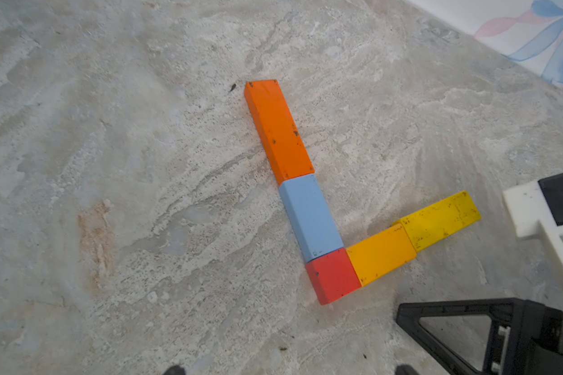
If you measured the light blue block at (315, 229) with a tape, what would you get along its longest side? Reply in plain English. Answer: The maximum extent of the light blue block at (315, 229) is roughly 5.9cm.
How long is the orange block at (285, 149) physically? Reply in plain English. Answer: Based on the photo, the length of the orange block at (285, 149) is estimated at 8.6cm.
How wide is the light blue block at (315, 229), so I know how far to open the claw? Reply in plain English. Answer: The estimated width of the light blue block at (315, 229) is 3.1cm.
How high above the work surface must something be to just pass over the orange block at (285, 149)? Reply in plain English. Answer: Measured up from the work surface, the highest point of the orange block at (285, 149) is at 1.5cm.
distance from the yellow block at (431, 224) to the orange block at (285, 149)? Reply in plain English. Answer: A straight line from the yellow block at (431, 224) to the orange block at (285, 149) would be 14.2cm long.
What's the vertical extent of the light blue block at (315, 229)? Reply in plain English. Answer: In this pose, the height of the light blue block at (315, 229) is 1.5cm.
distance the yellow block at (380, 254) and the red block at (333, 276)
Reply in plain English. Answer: Measured point to point, the yellow block at (380, 254) and the red block at (333, 276) are 4.6cm apart.
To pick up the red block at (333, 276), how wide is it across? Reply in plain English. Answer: Edge to edge, the red block at (333, 276) spans 3.2cm.
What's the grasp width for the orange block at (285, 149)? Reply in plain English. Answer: From the image, the width of the orange block at (285, 149) is estimated at 3.2cm.
